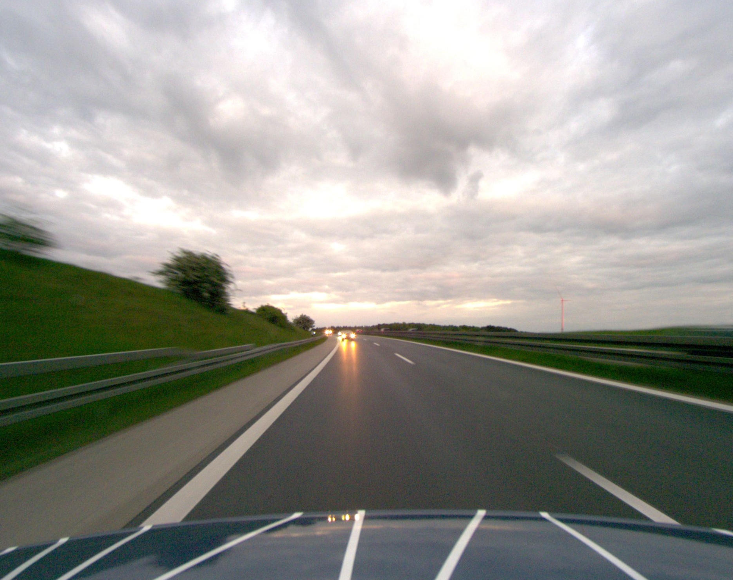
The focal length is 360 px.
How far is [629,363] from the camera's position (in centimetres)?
929

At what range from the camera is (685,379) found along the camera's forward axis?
8.93 m

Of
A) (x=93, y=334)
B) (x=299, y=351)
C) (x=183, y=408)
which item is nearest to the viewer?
(x=183, y=408)

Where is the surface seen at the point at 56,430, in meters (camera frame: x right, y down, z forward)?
(-4.99, 2.25, 5.41)

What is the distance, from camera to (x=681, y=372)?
7.74 meters

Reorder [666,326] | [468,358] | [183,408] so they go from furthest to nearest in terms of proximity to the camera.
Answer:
[666,326] → [468,358] → [183,408]

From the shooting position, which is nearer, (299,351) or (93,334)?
(93,334)

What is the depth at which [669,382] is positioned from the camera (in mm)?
8719

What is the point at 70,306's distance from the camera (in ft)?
45.7

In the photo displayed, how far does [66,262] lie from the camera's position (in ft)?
69.1

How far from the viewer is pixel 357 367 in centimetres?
1513

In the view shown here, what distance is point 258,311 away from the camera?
50.2 meters

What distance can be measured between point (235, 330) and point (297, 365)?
40.2 ft

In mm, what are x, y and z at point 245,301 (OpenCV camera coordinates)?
(-16655, 1732, 48624)

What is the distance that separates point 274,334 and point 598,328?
36.1 meters

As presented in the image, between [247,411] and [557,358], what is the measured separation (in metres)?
11.5

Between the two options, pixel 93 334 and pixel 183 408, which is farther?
pixel 93 334

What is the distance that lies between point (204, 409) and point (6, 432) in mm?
3639

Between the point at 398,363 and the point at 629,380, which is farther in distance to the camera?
the point at 398,363

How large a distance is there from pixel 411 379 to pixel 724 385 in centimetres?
739

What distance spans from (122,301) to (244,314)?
21087mm

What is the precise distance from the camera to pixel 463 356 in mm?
17954

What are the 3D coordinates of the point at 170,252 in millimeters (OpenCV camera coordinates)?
(-16893, -3144, 30893)
